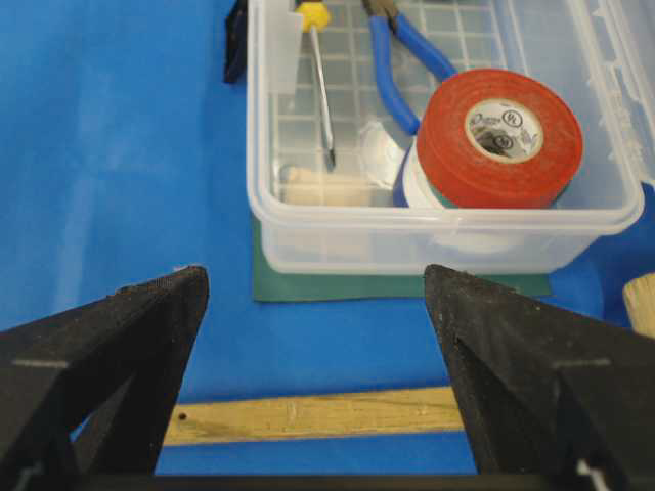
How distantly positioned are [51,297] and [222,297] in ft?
0.28

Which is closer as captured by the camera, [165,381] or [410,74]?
[165,381]

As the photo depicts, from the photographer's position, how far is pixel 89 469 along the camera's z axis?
11.1cm

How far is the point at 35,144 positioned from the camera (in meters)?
0.38

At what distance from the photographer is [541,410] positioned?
0.10 meters

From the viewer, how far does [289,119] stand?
403 mm

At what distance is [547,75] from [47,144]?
29.4cm

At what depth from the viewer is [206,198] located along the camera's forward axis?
14.72 inches

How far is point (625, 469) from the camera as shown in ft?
0.25

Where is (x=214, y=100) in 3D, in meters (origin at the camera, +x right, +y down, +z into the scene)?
(-0.066, -0.094, 0.405)

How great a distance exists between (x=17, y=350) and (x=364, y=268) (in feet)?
0.88

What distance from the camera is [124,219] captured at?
14.32 inches

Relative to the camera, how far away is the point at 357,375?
336 mm

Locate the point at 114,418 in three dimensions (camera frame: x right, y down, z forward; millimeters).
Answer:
(-38, 30, 121)

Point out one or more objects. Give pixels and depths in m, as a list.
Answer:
- box [450,240]: 0.326 m

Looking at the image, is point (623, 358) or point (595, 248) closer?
point (623, 358)

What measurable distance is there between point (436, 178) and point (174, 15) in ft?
0.75

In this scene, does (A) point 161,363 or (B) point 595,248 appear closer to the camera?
(A) point 161,363
